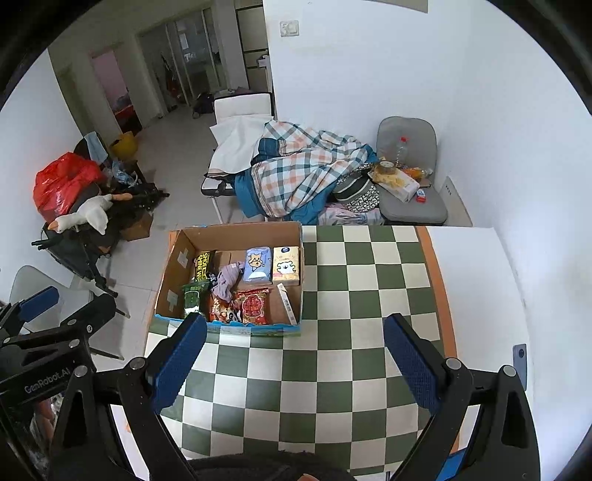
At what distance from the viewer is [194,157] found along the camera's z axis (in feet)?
7.291

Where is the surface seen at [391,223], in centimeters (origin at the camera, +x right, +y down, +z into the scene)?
(50.2, -14.6, 109.7)

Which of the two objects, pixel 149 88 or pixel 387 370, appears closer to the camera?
pixel 387 370

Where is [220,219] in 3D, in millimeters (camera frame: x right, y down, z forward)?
(-500, -220, 1492)

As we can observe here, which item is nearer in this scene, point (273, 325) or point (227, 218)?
point (273, 325)

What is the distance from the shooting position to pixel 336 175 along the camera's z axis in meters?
1.024

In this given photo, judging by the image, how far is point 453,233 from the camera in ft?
1.991

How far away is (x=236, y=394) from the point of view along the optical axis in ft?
1.386

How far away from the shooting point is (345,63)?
794 mm

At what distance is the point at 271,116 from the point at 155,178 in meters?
1.670

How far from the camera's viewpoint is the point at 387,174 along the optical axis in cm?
107.7

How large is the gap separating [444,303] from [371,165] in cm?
84.9

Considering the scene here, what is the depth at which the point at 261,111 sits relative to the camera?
1.186m

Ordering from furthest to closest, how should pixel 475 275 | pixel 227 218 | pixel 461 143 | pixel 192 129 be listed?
1. pixel 192 129
2. pixel 227 218
3. pixel 461 143
4. pixel 475 275

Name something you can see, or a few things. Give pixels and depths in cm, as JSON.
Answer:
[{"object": "green packet", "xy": [192, 300], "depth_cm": 49.6}, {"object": "blue tissue pack", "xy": [258, 265], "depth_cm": 56.0}, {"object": "green-and-white checkered table", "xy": [355, 318], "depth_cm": 50.2}, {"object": "open cardboard box", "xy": [170, 274], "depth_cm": 50.5}, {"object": "red snack bag", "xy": [254, 306], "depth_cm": 50.0}, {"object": "lilac cloth", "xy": [228, 281], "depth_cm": 53.6}]

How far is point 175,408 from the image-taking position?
397 mm

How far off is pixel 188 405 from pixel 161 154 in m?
2.975

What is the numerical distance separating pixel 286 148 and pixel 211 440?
121.1cm
